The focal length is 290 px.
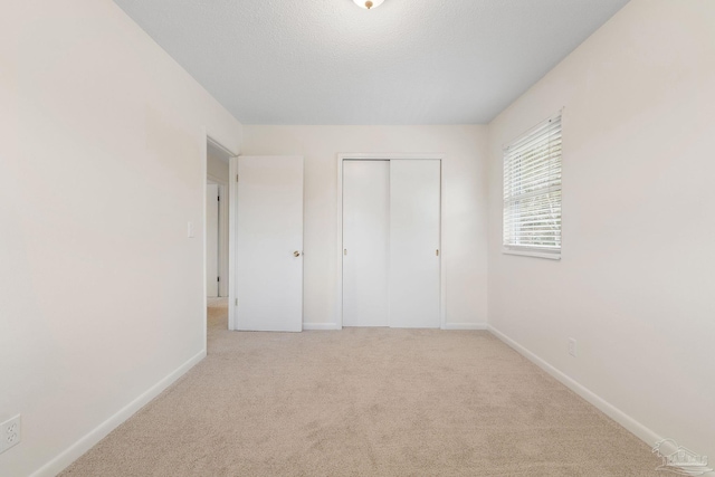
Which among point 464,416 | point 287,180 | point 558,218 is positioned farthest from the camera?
point 287,180

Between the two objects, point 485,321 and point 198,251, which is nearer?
point 198,251

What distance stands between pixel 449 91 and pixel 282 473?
2.96m

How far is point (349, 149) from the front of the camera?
137 inches

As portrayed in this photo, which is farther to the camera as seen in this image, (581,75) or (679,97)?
(581,75)

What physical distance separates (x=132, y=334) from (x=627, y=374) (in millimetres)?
2896

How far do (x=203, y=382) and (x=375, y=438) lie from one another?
53.9 inches

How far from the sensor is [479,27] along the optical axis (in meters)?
1.83

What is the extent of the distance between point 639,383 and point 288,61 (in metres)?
3.00

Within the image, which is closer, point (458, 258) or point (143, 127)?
point (143, 127)

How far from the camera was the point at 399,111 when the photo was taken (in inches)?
120

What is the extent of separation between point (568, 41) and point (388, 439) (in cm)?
272

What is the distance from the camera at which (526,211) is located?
2723 millimetres

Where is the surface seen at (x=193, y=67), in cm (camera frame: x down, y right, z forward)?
(-134, -128, 230)

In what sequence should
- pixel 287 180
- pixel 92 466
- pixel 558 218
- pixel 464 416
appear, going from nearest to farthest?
pixel 92 466 < pixel 464 416 < pixel 558 218 < pixel 287 180

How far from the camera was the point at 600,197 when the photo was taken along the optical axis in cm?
184

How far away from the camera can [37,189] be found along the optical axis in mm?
1254

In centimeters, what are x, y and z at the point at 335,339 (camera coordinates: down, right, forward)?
(108, -23, 315)

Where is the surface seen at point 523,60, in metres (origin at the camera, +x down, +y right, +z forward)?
(-1.32, 1.23, 2.19)

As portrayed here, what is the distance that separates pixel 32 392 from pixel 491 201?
379 cm

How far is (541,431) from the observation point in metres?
1.62

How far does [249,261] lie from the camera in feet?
11.0

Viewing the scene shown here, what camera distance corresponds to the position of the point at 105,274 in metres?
1.59
